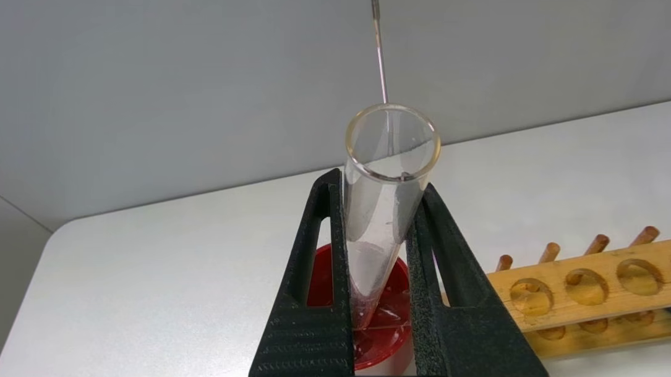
Operator: Which of point 504,60 and point 607,109 is at the front, depth-wise?
Robot: Point 504,60.
Operator: what depth is point 66,118 at
Robot: Somewhere near 0.355 metres.
Operator: Now find how far point 504,60 is from point 66,118.
Robot: Just about 0.391 metres.
Operator: Depth of point 439,33 from the viewer?
Robot: Somewhere near 0.324 metres.
Operator: Need depth of point 647,222 from the camera.
Robot: Somewhere near 0.328 metres.
